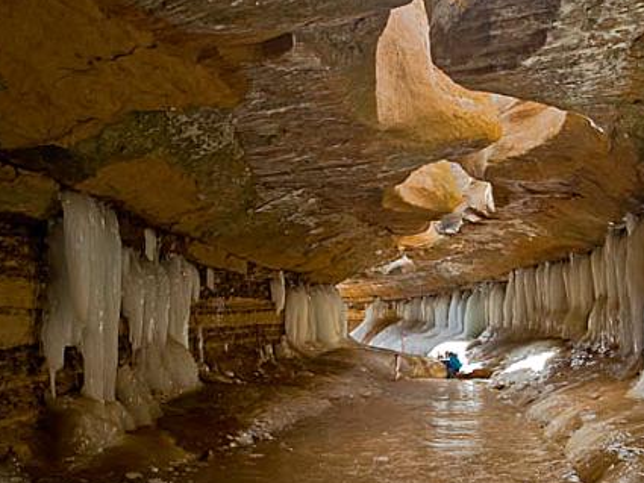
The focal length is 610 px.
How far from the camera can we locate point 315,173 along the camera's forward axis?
8.80 meters

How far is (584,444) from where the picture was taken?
6.31m

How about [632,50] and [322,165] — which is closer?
[632,50]

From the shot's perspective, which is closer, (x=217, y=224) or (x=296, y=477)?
(x=296, y=477)

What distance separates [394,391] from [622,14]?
11.2 metres

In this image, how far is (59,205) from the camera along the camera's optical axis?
23.9 ft

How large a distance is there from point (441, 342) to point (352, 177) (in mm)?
16162

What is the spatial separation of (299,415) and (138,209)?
14.6 feet

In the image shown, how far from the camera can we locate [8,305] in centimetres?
684

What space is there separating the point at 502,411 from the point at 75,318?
718 centimetres

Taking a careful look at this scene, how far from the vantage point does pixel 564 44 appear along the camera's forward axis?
5089mm

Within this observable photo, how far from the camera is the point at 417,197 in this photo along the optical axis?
11.5 m

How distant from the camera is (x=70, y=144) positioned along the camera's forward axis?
6.21 metres

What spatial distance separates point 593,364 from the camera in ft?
37.3

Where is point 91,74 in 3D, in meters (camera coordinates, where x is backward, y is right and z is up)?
(-5.25, -1.71, 1.25)

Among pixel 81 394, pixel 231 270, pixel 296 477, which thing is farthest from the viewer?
pixel 231 270

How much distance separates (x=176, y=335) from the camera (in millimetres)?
10540

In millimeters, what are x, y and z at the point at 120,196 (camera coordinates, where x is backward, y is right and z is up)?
(-7847, -2301, 494)

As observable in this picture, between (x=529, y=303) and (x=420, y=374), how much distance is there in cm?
399

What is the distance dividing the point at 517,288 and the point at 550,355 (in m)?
4.33

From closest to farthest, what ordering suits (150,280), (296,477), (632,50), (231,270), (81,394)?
(632,50), (296,477), (81,394), (150,280), (231,270)

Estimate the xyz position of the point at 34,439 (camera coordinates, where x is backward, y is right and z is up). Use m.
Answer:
(-6.74, -2.90, -2.09)
